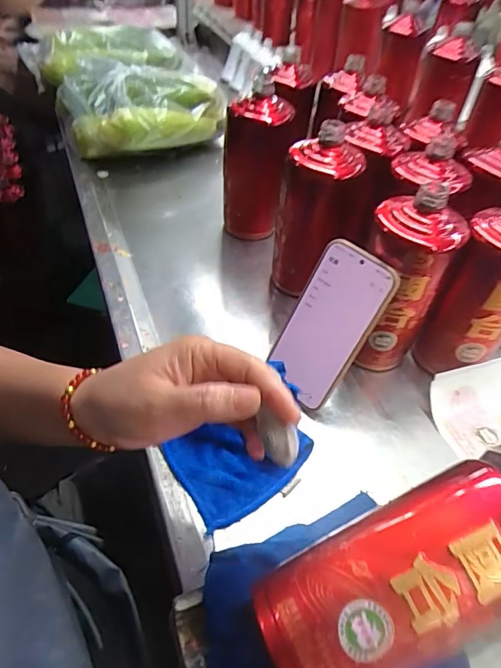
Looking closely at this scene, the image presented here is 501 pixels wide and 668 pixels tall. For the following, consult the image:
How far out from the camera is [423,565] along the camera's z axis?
24.6 cm

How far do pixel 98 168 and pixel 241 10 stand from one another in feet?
4.127

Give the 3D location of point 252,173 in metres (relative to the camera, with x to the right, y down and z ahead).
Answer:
(0.002, -0.211, 0.597)

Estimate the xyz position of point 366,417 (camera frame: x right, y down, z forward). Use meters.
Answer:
(0.117, 0.084, 0.461)

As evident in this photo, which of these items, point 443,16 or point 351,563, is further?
point 443,16

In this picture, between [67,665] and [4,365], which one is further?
[4,365]

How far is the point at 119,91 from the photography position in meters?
0.689

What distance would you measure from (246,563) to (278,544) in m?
0.027

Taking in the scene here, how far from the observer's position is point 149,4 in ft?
4.025

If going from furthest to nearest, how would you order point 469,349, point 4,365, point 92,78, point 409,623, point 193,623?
point 92,78 > point 469,349 > point 4,365 > point 193,623 > point 409,623

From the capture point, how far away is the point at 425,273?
0.392 metres

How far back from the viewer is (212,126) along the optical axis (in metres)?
0.792

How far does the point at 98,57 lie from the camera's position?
72.0 cm

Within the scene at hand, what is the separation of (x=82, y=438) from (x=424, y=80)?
2.637 feet

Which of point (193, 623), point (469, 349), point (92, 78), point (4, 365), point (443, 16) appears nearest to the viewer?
point (193, 623)

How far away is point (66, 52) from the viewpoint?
716 millimetres

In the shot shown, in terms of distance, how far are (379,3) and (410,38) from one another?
10.4 centimetres

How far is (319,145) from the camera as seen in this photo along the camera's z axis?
0.465 metres

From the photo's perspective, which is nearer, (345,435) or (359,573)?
(359,573)

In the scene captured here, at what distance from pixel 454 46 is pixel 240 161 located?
1.259 feet

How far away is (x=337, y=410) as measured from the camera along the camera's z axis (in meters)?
0.461

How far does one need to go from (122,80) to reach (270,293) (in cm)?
40.9

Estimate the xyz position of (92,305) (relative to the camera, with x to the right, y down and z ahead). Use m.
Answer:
(-0.302, -0.055, 0.870)
